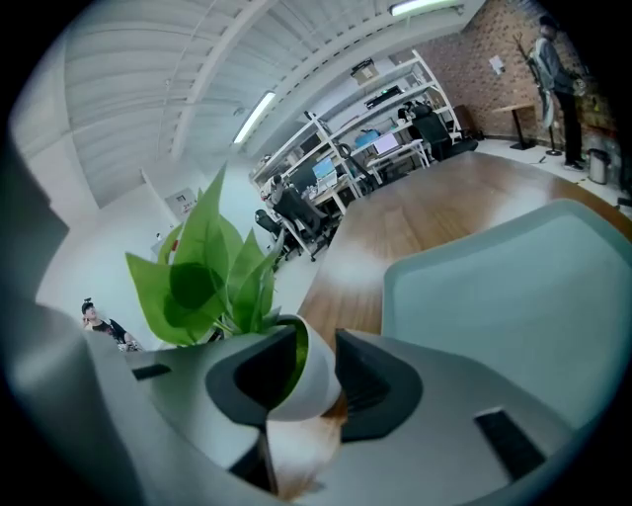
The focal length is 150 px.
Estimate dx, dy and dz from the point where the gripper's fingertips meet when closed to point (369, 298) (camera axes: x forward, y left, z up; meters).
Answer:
(0.098, -0.086, -0.017)

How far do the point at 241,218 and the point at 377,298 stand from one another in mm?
3055

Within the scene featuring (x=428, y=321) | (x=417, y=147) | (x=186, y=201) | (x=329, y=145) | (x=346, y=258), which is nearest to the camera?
(x=428, y=321)

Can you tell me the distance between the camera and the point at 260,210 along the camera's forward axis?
2.486m

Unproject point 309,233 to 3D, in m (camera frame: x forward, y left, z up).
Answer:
(1.876, 0.080, 0.220)

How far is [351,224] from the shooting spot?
46.8cm

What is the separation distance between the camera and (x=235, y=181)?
111.71 inches

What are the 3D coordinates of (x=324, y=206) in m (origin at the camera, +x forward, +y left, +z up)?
(1.876, -0.110, 0.583)

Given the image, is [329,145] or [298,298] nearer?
[298,298]

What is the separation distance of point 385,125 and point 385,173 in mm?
2260

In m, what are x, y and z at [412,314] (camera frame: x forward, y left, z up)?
(0.147, -0.111, -0.074)

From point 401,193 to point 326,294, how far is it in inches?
15.83

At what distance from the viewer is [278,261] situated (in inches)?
123.72

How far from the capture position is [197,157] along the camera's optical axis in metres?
2.170

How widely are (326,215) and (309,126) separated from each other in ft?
5.640

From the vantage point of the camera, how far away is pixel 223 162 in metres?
2.677

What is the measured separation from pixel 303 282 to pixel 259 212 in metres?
1.531

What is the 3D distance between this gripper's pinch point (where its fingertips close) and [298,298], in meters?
1.672

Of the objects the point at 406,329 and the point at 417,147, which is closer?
the point at 406,329

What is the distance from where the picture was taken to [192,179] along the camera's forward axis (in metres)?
2.034

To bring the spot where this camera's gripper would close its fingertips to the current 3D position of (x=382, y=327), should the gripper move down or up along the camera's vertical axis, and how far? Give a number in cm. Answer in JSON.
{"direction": "down", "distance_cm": 3.2}

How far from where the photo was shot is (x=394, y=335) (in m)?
0.141

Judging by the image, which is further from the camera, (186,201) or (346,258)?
(186,201)

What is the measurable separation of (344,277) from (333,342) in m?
0.128

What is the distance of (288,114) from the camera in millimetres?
2435

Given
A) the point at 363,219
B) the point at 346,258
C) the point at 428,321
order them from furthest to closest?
the point at 363,219 → the point at 346,258 → the point at 428,321

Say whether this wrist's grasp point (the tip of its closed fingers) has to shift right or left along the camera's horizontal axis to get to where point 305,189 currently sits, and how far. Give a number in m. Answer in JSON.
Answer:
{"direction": "left", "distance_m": 0.173}
